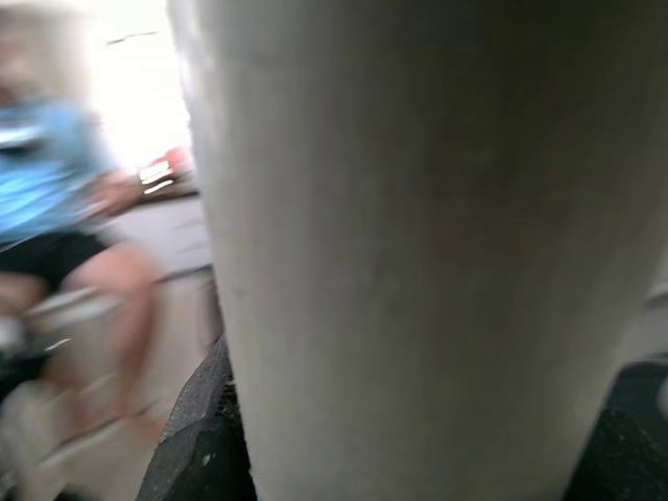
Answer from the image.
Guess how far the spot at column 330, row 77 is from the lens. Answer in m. 0.043
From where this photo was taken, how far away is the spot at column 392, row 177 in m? 0.045
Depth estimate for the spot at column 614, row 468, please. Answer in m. 0.062
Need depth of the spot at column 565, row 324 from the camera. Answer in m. 0.052
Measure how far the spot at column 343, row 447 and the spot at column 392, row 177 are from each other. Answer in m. 0.039
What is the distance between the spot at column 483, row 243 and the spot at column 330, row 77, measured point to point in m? 0.024
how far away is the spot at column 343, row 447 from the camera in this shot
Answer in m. 0.061
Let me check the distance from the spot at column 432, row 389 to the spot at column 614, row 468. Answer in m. 0.033
